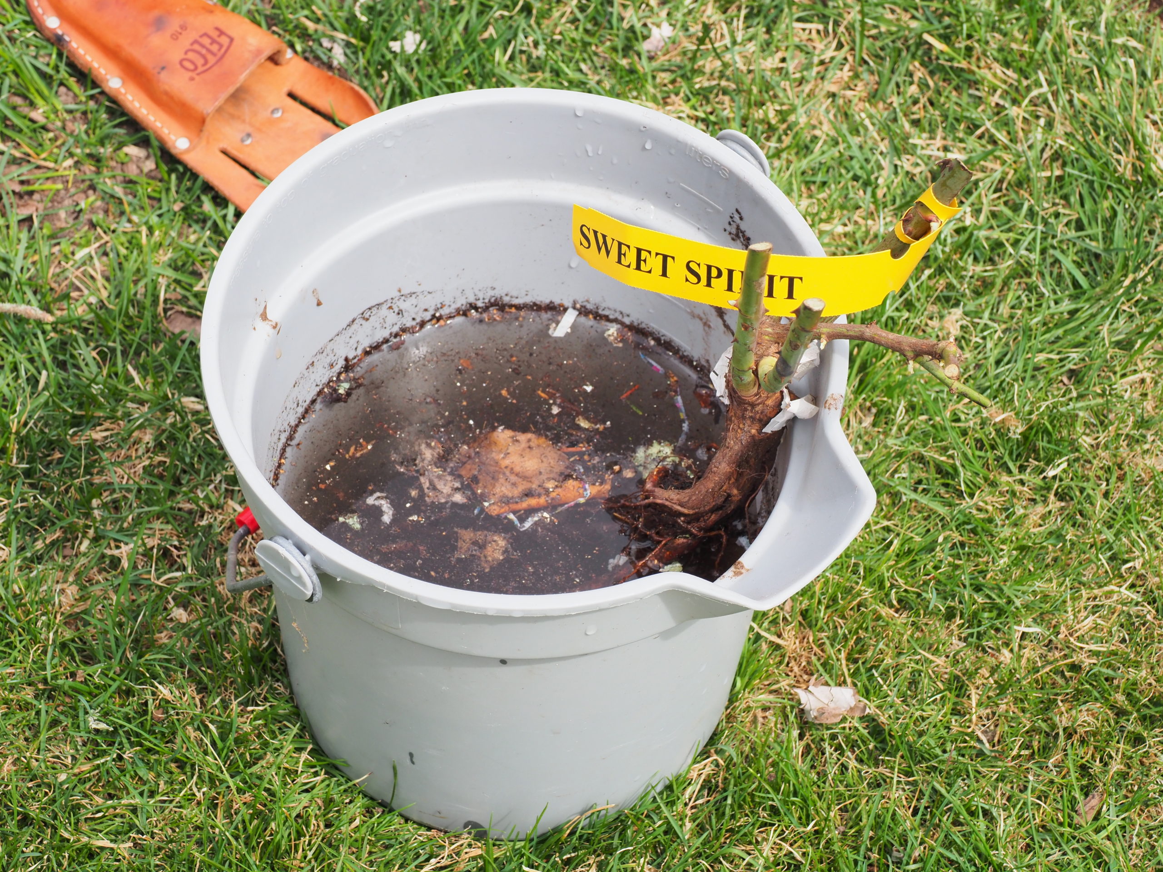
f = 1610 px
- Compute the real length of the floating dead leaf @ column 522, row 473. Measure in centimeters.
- ~7.5 cm
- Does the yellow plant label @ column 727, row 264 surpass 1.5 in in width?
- No
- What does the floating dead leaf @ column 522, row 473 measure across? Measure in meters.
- ~0.040 m
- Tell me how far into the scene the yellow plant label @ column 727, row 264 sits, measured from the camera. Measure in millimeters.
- ~643 mm
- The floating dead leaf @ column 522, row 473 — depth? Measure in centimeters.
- ~79.9 cm
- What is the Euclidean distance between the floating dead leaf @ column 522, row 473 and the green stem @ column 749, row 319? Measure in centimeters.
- ~21.6 cm
